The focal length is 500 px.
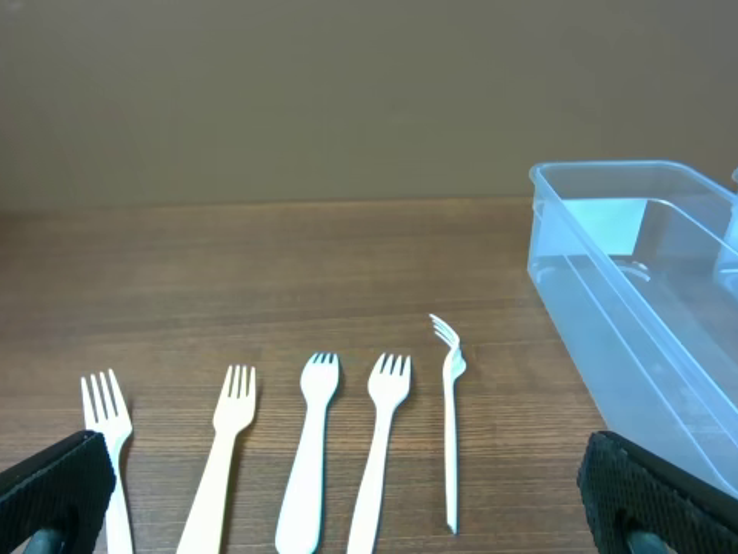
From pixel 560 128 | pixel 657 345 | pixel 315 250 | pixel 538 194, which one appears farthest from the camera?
pixel 560 128

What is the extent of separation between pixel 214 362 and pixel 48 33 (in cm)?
42.4

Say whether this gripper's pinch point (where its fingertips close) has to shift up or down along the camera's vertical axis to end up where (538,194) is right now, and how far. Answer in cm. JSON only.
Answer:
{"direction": "up", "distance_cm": 10.1}

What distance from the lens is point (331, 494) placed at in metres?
0.278

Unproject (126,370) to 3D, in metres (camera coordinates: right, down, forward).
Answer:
(-0.182, 0.070, 0.366)

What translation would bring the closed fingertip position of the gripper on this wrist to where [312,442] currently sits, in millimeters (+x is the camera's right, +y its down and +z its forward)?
(-30, 67, 209)

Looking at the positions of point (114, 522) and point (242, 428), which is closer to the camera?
point (114, 522)

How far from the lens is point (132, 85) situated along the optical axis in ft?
1.797

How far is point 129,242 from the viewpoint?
1.780 feet

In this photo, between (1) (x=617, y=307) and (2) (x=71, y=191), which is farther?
(2) (x=71, y=191)

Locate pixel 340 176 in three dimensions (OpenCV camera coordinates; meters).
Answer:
(-0.036, -0.123, 0.611)

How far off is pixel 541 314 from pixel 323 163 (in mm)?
318

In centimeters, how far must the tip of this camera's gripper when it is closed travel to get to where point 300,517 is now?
19.3

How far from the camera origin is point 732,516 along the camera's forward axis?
2.49 inches

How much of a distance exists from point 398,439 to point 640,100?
0.488m

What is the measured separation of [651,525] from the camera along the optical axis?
76 millimetres

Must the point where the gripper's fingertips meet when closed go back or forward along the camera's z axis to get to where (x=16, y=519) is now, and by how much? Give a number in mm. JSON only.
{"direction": "back", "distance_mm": 28}

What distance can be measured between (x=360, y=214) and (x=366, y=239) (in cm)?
6.3

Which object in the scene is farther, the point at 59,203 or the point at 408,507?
the point at 59,203

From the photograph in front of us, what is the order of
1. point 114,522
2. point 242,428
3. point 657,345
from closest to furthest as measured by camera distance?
point 657,345
point 114,522
point 242,428

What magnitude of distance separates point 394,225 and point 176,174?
27.8cm

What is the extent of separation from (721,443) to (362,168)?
1.558ft

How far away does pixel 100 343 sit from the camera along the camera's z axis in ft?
1.290

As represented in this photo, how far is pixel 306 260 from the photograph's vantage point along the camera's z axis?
49.9 centimetres

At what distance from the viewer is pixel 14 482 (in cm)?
6.9

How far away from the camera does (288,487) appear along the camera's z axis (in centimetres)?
27.8

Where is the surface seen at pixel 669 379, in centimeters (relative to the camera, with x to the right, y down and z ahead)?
(14.0, 4.8, 23.7)
